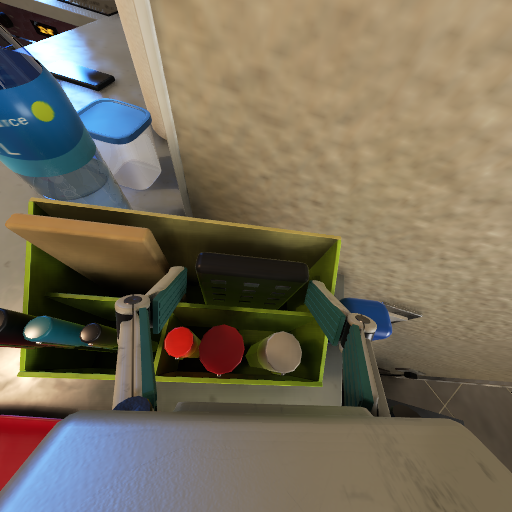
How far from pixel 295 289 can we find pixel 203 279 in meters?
0.09

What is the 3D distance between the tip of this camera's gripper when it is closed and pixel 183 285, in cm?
5.6

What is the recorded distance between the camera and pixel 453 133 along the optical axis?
14.7cm

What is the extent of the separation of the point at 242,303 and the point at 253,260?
0.294ft

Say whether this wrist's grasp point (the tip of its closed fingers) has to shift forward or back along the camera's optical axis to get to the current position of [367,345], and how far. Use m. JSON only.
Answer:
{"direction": "back", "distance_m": 0.058}

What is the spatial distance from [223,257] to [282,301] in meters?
0.10

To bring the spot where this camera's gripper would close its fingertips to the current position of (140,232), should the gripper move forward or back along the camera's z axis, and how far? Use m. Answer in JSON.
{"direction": "back", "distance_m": 0.038}

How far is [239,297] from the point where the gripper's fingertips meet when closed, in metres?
0.05

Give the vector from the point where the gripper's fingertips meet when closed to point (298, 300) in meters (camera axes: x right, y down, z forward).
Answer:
(0.061, 0.027, 0.085)

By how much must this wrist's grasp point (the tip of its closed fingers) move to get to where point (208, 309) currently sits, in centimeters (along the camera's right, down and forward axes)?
(-3.8, 1.8, 0.9)

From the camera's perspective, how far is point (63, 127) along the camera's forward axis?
0.17m

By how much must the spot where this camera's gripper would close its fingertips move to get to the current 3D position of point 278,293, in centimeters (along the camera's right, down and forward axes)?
(2.9, 0.7, 2.8)

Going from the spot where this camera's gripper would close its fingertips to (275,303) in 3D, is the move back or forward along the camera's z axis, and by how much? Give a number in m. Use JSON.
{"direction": "forward", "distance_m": 0.063}

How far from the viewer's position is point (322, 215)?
0.25m

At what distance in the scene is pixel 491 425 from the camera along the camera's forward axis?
1091 millimetres

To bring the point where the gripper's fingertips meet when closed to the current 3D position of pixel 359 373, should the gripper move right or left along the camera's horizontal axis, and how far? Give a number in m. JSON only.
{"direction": "right", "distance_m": 0.051}

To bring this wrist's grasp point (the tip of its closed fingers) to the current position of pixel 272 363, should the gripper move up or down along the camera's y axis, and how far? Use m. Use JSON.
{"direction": "down", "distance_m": 0.045}

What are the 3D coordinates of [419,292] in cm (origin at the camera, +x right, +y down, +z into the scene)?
(28.7, 6.4, 34.2)

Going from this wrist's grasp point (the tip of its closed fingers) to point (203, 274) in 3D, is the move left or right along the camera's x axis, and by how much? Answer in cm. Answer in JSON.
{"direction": "left", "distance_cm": 3.8}

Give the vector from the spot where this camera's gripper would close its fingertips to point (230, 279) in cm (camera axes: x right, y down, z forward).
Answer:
(-1.6, -1.0, 0.2)
